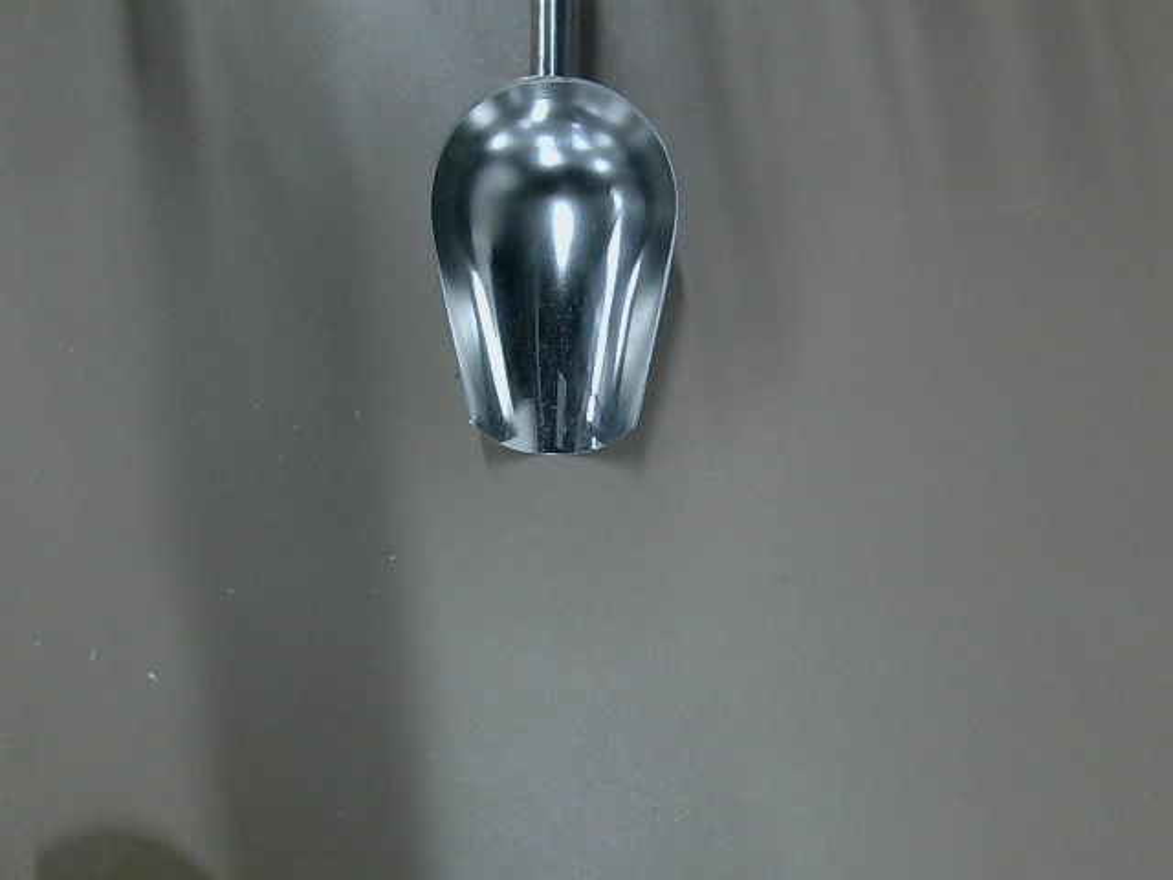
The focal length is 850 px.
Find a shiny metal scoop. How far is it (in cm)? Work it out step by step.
Position in the image: (556, 184)
Opposite edges: (433, 226), (675, 226)
Span in the image = 675 - 433 = 242 px
Actual span: about 9.4 cm
Distance = focal length * actual span / span in the image = 850 * 9.4 / 242 = 33.0 cm
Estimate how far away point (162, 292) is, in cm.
36.2
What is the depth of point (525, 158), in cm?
32.3
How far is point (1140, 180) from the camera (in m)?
0.372
